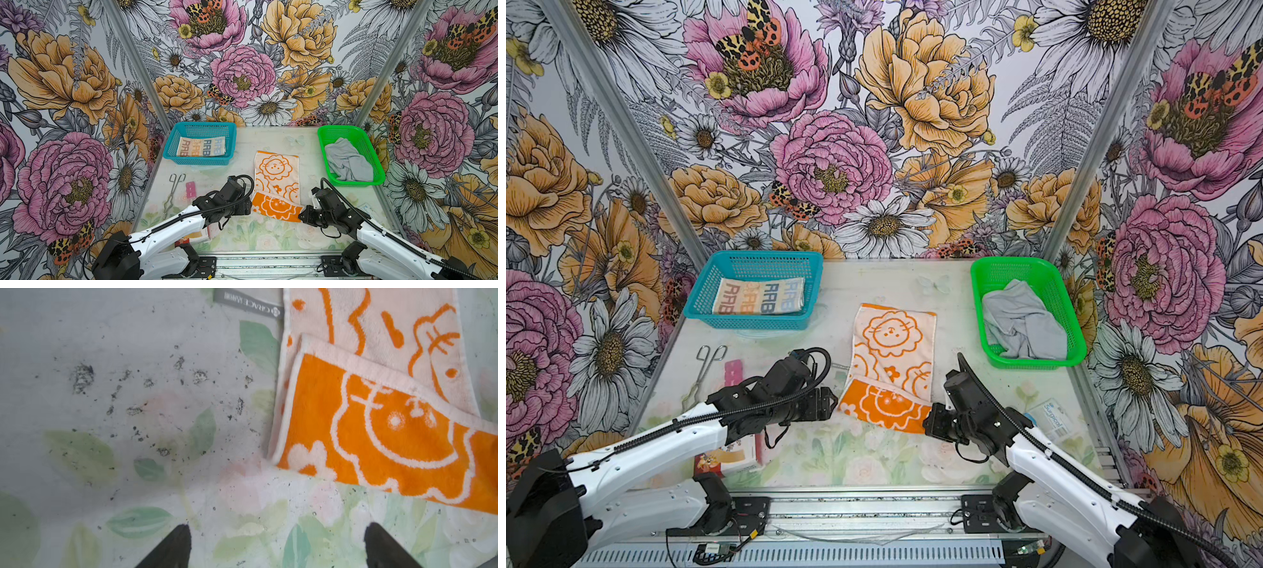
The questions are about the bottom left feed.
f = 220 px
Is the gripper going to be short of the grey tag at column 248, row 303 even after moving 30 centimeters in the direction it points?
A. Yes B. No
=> B
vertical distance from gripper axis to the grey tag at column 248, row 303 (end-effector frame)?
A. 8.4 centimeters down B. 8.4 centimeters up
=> B
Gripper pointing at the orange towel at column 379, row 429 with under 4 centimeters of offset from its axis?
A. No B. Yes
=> A
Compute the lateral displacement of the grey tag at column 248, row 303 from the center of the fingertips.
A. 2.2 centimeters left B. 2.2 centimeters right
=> A
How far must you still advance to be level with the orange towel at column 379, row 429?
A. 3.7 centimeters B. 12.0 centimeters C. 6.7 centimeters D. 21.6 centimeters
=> B
